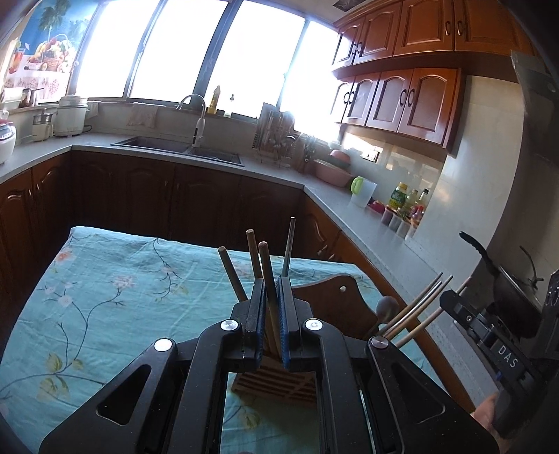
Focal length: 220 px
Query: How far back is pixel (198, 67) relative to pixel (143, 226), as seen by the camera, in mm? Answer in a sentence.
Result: The additional distance from the camera to pixel (198, 67), beyond pixel (143, 226), is 204 mm.
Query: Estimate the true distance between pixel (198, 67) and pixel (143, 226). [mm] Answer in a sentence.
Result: Between pixel (198, 67) and pixel (143, 226), the distance is 1317 mm.
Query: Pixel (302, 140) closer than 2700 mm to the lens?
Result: Yes
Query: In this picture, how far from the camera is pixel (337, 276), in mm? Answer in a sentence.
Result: From the lens, pixel (337, 276) is about 205 mm away.
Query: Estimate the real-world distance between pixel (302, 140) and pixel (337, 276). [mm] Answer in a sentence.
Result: Going straight from pixel (302, 140) to pixel (337, 276) covers 1421 mm.
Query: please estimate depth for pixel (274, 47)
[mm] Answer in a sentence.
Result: In this image, the depth of pixel (274, 47) is roughly 1341 mm.
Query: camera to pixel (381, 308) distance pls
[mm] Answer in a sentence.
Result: Looking through the camera, pixel (381, 308) is about 219 mm away.
